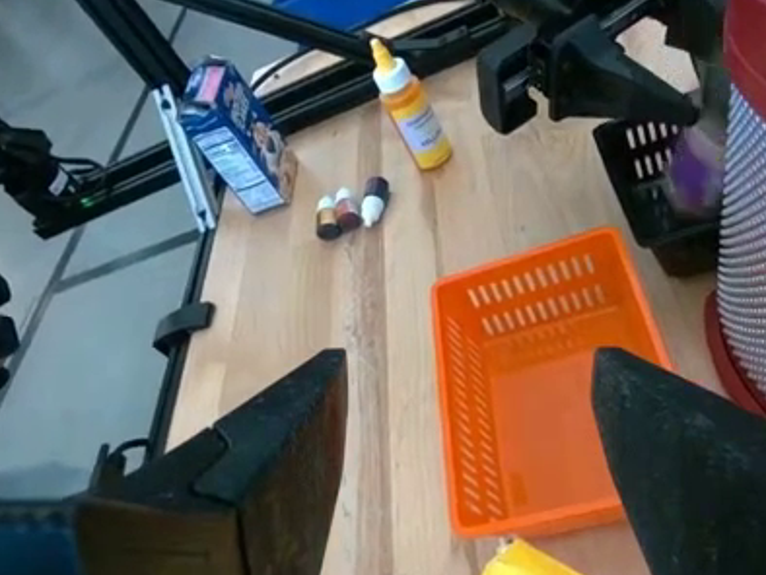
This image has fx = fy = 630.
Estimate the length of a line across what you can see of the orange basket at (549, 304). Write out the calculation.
Physical span ≈ 14.9 cm
Edges: (542, 247), (568, 530)
Span in the image = √((568 − 542)² + (530 − 247)²) = 284 px
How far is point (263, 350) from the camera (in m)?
0.488
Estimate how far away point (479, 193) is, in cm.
49.6
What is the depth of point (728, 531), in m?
0.068
